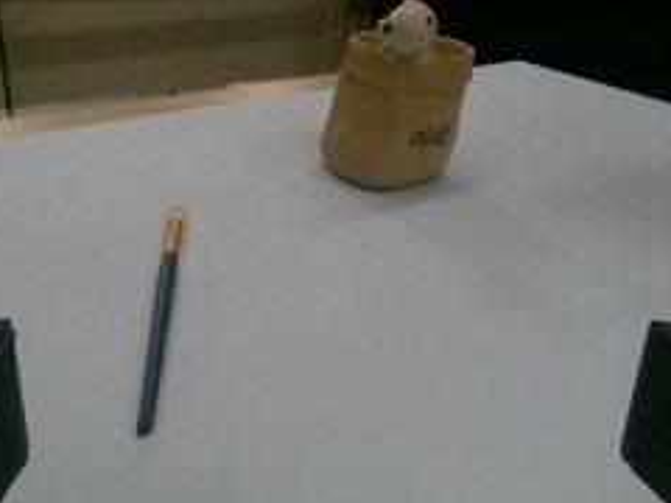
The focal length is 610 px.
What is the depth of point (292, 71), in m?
1.87
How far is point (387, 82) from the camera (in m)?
0.34
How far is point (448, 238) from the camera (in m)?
0.33
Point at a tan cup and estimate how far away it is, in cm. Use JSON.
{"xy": [390, 135], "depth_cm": 34.7}
